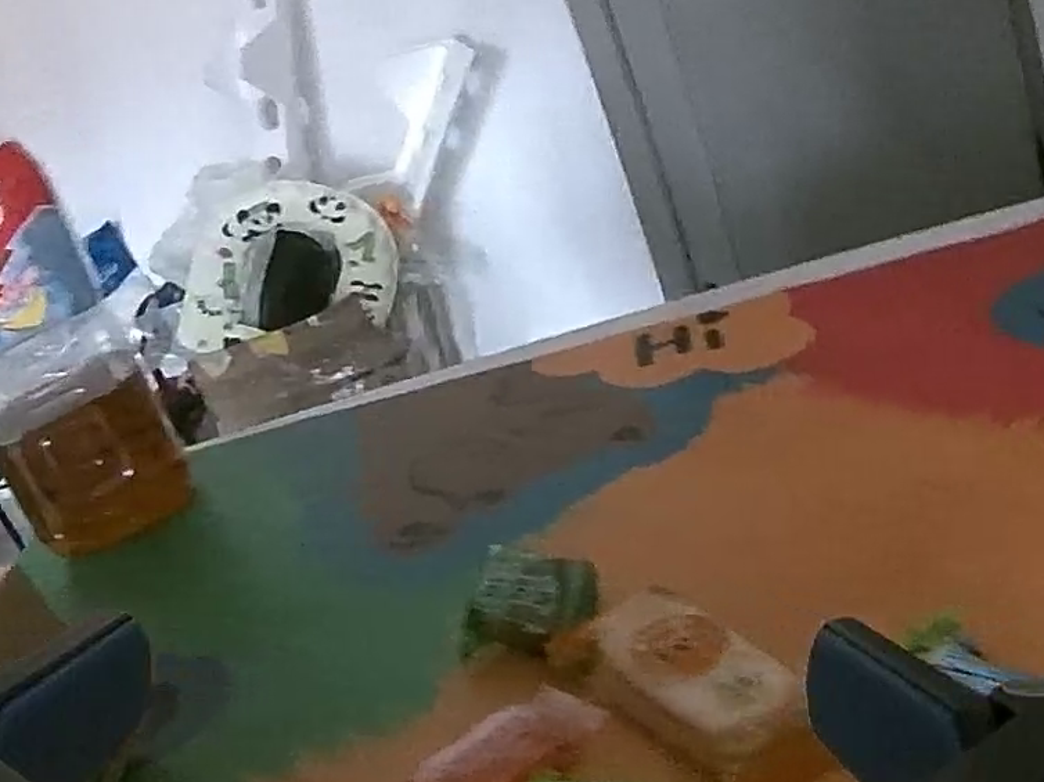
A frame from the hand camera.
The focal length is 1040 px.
In the camera image, is it false that the green packet seen at (528, 593) isn't on the orange-printed pack seen at (701, 676)'s left?
yes
The green packet seen at (528, 593) is not as close as the orange-printed pack seen at (701, 676) to which side edge of the photo, left or right?
right
